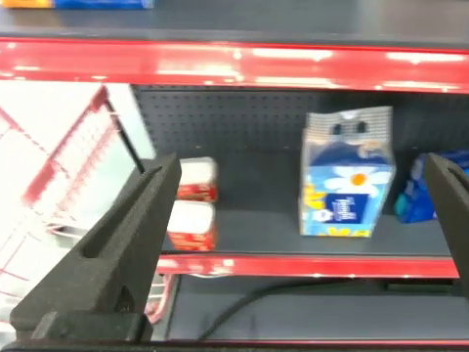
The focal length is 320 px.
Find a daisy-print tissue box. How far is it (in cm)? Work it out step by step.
Position in the image: (347, 167)
Edge pixels: (302, 170), (392, 172)
Size in the image = √((392 − 302)² + (172 − 170)²) = 90 px
True size ≈ 14.7 cm
Depth = focal length × true size / size in the image = 320 × 14.7 / 90 = 52.3 cm
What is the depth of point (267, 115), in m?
0.780
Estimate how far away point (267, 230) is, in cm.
68.0
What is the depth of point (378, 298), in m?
1.011
